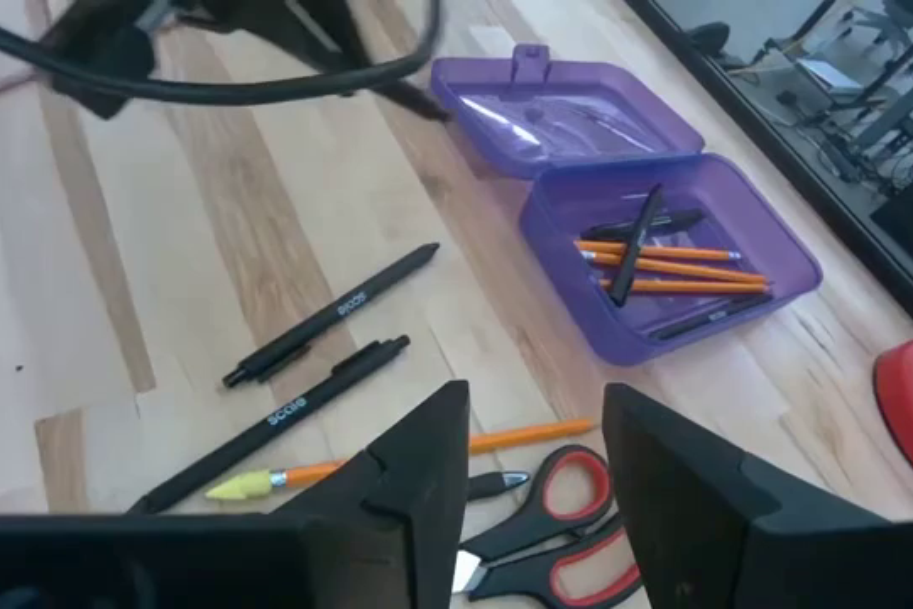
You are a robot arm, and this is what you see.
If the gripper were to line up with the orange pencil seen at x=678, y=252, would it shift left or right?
right
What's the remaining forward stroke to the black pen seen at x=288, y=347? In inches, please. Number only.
5.7
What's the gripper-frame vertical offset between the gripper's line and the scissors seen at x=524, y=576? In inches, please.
down 5.5
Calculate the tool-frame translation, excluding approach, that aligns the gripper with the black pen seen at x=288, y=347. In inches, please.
left 4.2, down 2.1
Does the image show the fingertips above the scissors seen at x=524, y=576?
yes
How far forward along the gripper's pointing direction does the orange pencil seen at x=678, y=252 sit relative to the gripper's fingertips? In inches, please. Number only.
12.0
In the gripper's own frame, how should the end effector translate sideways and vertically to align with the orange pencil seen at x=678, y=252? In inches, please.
right 5.1, down 1.9
